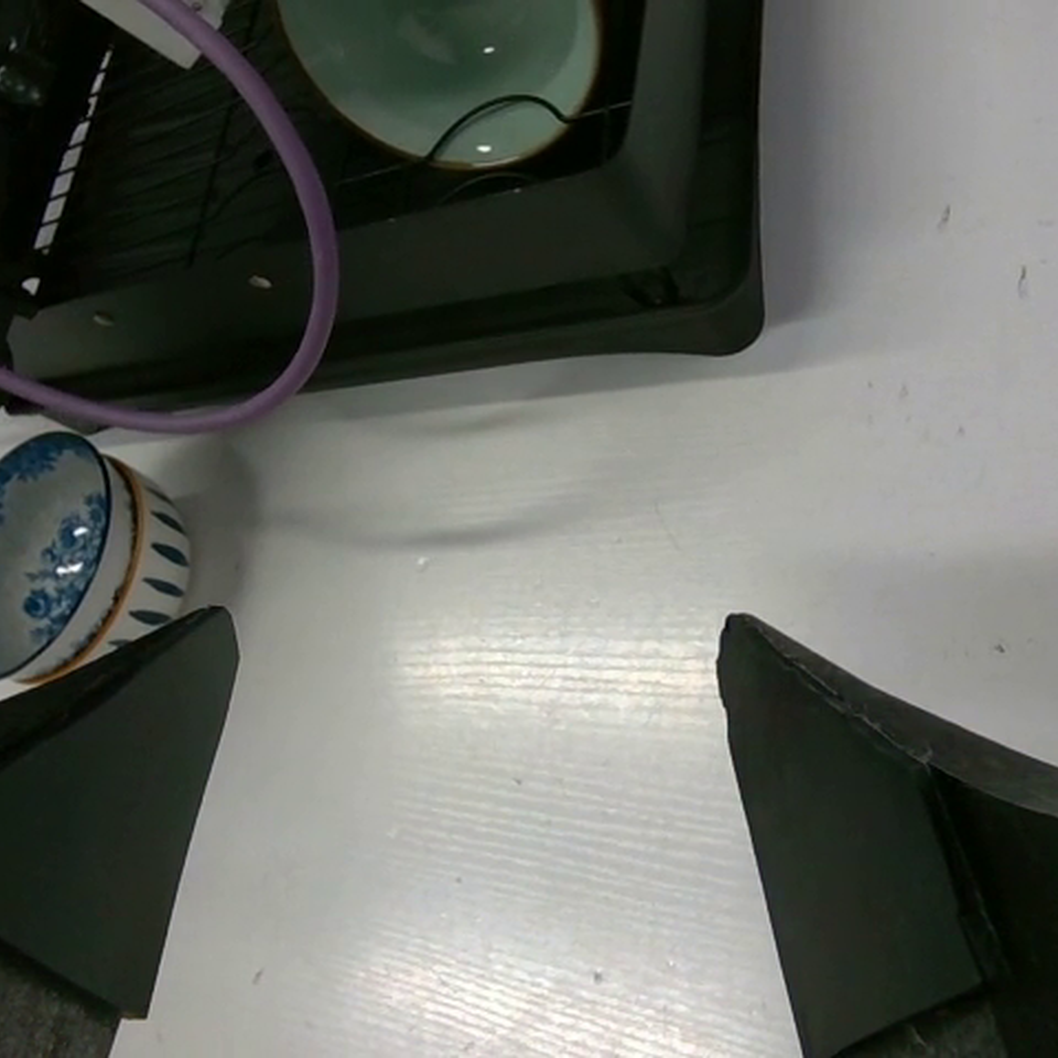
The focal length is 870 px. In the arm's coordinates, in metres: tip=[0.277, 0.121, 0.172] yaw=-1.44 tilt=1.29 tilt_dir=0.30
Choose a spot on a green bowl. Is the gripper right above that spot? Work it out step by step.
Green bowl: at (441, 67)
Where the gripper would land: (744, 739)
Error right in the image ≈ -0.068 m
Error up in the image ≈ 0.250 m
Image right, in the arm's axes = (cos(yaw), sin(yaw)) = (cos(-1.44), sin(-1.44)) = (0.130, -0.991)
Image up, in the arm's axes = (-sin(yaw), cos(yaw)) = (0.991, 0.130)
Move = error right × image right + error up × image up = -0.068 × (0.130, -0.991) + 0.250 × (0.991, 0.130) = (0.239, 0.100) m
Goal = tip + move = (0.277, 0.121) + (0.239, 0.100) = (0.516, 0.221) m
Distance to move = √(0.239² + 0.100²) = 0.259 m
Lined up (within 0.02 m)? 0.259 ≥ 0.02, so no
